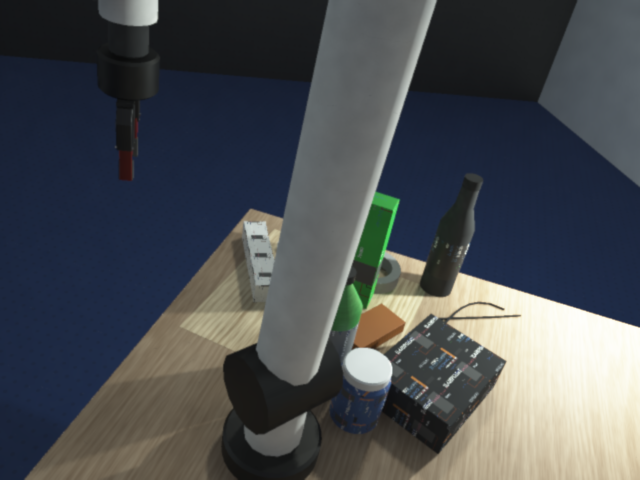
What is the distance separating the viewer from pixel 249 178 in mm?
2884

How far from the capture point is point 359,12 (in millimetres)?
374

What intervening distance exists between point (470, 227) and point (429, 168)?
2.40 metres

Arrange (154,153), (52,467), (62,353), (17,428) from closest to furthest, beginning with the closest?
(52,467) < (17,428) < (62,353) < (154,153)

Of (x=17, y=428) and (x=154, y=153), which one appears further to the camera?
(x=154, y=153)

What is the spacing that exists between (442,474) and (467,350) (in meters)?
0.19

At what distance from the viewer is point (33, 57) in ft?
12.12

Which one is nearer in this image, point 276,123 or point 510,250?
point 510,250

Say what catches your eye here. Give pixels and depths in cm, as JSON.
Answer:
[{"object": "box", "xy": [438, 381], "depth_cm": 79.1}]

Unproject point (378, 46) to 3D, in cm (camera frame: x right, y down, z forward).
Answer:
(3.9, -12.9, 38.3)

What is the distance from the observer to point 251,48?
3.92 meters

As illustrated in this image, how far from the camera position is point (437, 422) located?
0.74 meters

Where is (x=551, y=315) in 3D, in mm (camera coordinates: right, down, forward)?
(422, 137, 1048)

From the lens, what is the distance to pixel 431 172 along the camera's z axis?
3262 millimetres

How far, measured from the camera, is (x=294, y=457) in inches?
27.08

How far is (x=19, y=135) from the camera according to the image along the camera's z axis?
287.2cm

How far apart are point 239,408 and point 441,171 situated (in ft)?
9.24

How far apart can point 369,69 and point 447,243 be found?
62.3 centimetres
